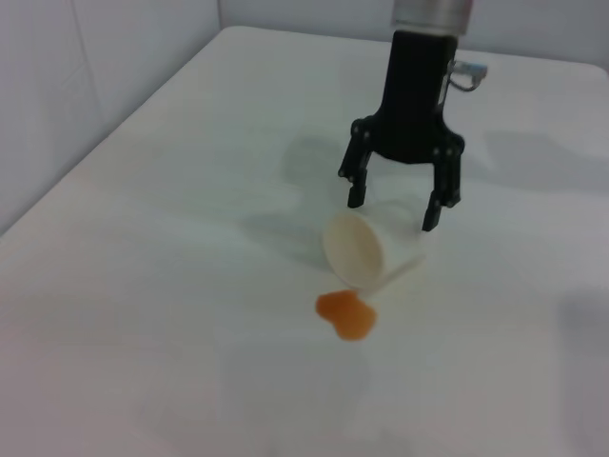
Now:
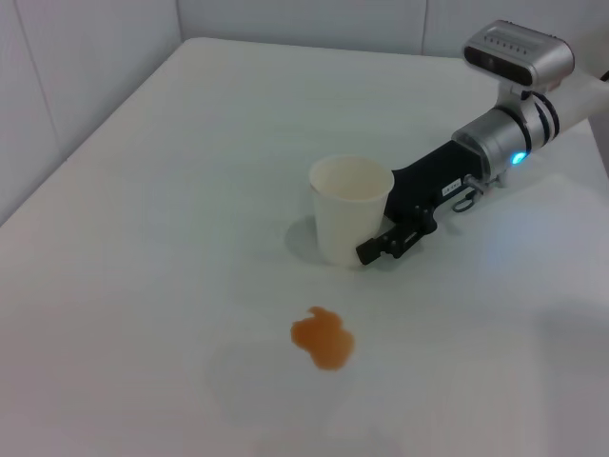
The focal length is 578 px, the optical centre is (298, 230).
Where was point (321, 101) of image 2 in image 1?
[353, 90]
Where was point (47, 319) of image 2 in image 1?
[86, 280]
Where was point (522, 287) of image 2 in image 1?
[544, 274]
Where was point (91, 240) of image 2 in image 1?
[129, 211]
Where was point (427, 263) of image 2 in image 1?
[451, 247]
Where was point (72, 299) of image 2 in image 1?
[110, 263]
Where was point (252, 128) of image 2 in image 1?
[285, 113]
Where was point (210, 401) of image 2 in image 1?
[236, 362]
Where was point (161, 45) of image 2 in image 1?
[200, 31]
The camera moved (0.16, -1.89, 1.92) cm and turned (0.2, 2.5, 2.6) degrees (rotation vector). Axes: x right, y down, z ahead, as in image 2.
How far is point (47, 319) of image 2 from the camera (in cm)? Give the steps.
In image 1: (86, 280)
Lens distortion: small
Without the rotation = (86, 280) rotated by (-0.2, -2.5, -2.6) degrees = (59, 293)
Parallax in y = 293 - 319 = -26 px
Pixels from centre = 293 - 230 = 63 px
Depth = (focal length × move down - pixels from centre × move ahead) / parallax = (578 × (-1.89) - 63 × 1.92) / (-26) = (-1092.42 - 120.96) / (-26) = -1213.38 / (-26) = 46.7 cm
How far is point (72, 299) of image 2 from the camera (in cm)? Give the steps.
In image 1: (110, 263)
Lens distortion: small
Without the rotation = (110, 263) rotated by (-0.2, -2.5, -2.6) degrees = (83, 275)
Parallax in y = 275 - 299 = -24 px
Pixels from centre = 275 - 230 = 45 px
Depth = (focal length × move down - pixels from centre × move ahead) / parallax = (578 × (-1.89) - 45 × 1.92) / (-24) = (-1092.42 - 86.4) / (-24) = -1178.82 / (-24) = 49.1 cm
